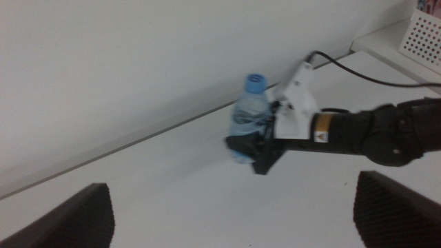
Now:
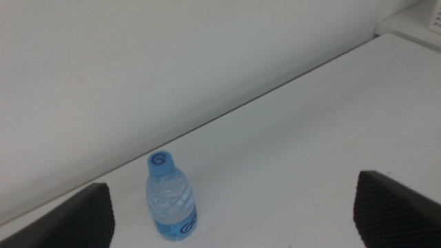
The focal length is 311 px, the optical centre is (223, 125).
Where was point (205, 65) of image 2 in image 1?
[188, 66]
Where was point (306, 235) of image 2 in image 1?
[268, 235]
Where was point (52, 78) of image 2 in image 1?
[38, 69]
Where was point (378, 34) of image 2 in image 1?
[353, 51]
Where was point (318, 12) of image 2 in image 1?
[299, 26]
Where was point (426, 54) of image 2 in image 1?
[393, 75]
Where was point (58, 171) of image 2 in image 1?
[34, 157]
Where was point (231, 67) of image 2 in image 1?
[213, 71]
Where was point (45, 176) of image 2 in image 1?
[21, 161]
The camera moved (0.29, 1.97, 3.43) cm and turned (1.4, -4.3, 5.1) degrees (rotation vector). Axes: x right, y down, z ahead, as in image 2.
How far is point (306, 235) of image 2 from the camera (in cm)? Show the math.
Match in image 1: (268, 235)
Lens distortion: small
Corrected for the turn = (268, 235) rotated by (-1.4, 4.3, -5.1) degrees = (303, 240)
Parallax in y = 240 - 235 = 5 px, too small to triangulate
Depth by eye ~ 48.4 cm
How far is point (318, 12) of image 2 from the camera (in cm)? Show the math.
Match in image 1: (299, 26)
Lens distortion: small
Corrected for the turn = (299, 26) rotated by (-1.4, 4.3, -5.1) degrees = (315, 25)
Parallax in y = 25 - 12 = 13 px
Pixels from centre = 25 - 125 = -100 px
Depth = (focal length * move down - pixels from centre * move ahead) / parallax = (311 * 1.97 - (-100) * 3.43) / 13 = (612.67 - (-343)) / 13 = 955.67 / 13 = 73.5 cm
